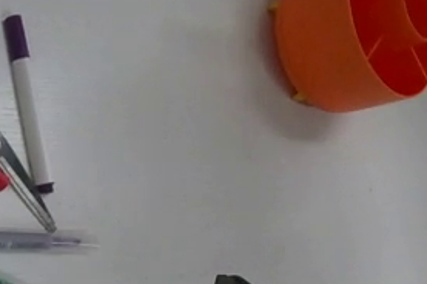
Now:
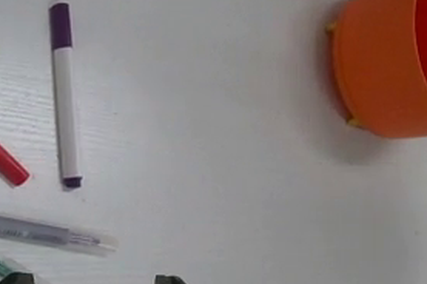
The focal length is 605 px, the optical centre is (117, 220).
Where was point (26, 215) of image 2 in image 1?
[8, 226]
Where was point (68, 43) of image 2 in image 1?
[25, 54]
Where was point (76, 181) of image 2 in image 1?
[48, 186]
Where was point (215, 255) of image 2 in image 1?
[189, 238]
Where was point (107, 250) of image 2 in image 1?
[89, 249]
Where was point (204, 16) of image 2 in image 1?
[149, 9]
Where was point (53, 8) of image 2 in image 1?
[6, 21]
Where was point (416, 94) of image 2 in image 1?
[357, 62]
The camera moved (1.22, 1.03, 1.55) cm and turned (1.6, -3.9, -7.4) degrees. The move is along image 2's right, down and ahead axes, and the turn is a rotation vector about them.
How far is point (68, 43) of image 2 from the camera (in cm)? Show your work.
Same point in image 1: (25, 54)
Lens distortion: small
Without the rotation = (25, 54) rotated by (-1.6, 3.9, 7.4) degrees = (88, 65)
Disparity in y = 65 - 43 = 22 px
Pixels from centre = 65 - 220 = -155 px
Depth = (focal length × move down - pixels from centre × move ahead) / disparity = (605 × 1.03 - (-155) × 1.55) / 22 = (623.15 - (-240.25)) / 22 = 863.4 / 22 = 39.2 cm
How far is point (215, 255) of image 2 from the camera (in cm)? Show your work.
Same point in image 1: (189, 238)
Lens distortion: small
Without the rotation = (189, 238) rotated by (-1.6, 3.9, 7.4) degrees = (227, 267)
Disparity in x = 227 - 215 = 12 px
Pixels from centre = 227 - 117 = 110 px
Depth = (focal length × move right - pixels from centre × move ahead) / disparity = (605 × 1.22 - 110 × 1.55) / 12 = (738.1 - 170.5) / 12 = 567.6 / 12 = 47.3 cm
